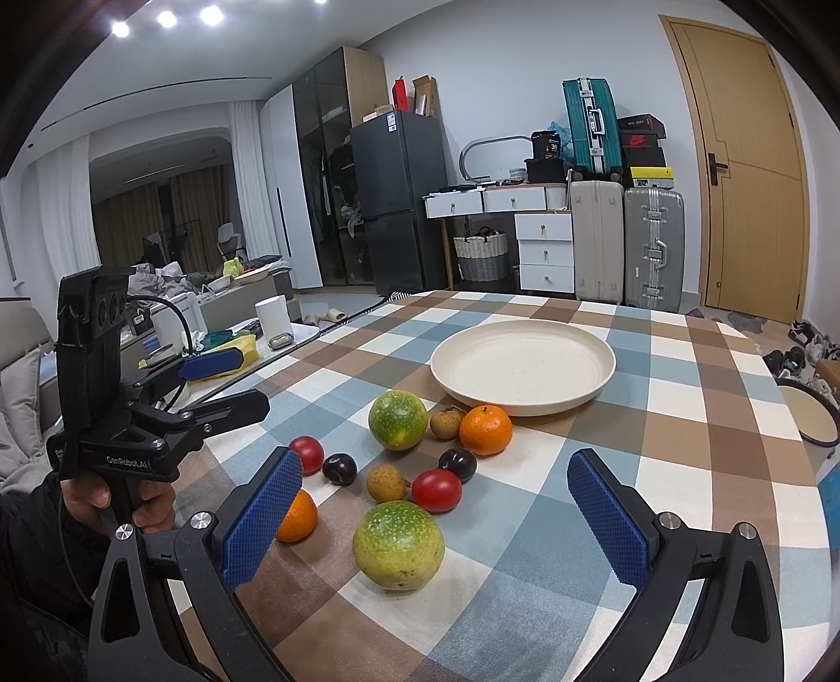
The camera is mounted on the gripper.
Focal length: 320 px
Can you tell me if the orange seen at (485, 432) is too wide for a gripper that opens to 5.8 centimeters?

no

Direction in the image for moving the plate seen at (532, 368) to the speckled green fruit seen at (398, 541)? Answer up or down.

down

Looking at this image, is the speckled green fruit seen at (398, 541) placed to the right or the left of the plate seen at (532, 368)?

left

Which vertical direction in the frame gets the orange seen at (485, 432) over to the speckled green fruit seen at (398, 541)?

down

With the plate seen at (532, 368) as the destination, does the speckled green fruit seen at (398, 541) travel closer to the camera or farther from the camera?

farther

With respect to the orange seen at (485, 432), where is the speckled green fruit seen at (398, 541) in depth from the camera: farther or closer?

closer

